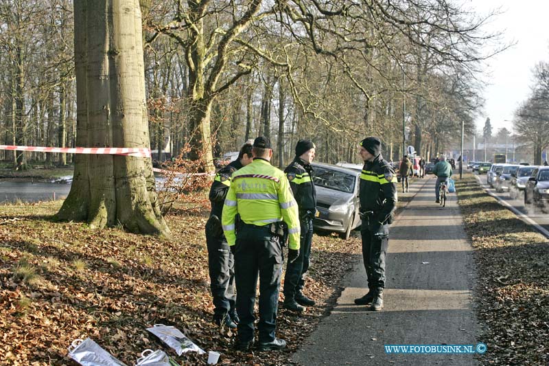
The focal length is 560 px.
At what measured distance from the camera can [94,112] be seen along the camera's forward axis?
8820 millimetres

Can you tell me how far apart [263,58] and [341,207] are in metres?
7.66

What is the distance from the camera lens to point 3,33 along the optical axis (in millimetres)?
17938

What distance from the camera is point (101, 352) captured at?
4.60 meters

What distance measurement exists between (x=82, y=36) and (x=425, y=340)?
6.77 m

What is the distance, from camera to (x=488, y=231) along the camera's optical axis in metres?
14.3

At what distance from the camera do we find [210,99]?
18906mm

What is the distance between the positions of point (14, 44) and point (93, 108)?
50.7 feet

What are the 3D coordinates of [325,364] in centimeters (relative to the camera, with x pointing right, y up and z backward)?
(48, -169, -524)

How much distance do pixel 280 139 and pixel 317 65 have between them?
921 inches

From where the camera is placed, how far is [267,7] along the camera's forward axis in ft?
62.1

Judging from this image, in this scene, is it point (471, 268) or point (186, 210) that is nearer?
point (471, 268)

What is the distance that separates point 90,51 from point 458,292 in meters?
6.58

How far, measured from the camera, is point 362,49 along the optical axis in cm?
1739

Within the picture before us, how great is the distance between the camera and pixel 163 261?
8.05 m

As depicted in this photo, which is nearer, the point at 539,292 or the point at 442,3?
the point at 539,292

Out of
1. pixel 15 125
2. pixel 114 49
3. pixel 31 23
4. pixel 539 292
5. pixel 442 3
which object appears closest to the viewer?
pixel 539 292

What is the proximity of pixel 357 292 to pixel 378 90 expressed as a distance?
12.2 meters

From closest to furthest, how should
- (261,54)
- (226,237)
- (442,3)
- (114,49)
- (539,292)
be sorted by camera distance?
(226,237) → (539,292) → (114,49) → (442,3) → (261,54)

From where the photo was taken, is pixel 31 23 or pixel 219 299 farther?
pixel 31 23

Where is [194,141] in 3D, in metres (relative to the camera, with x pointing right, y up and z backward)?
(-2.79, 1.44, -19.62)

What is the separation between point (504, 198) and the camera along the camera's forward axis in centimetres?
2933

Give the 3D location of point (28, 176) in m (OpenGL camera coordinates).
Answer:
(-16.93, 0.43, -38.72)
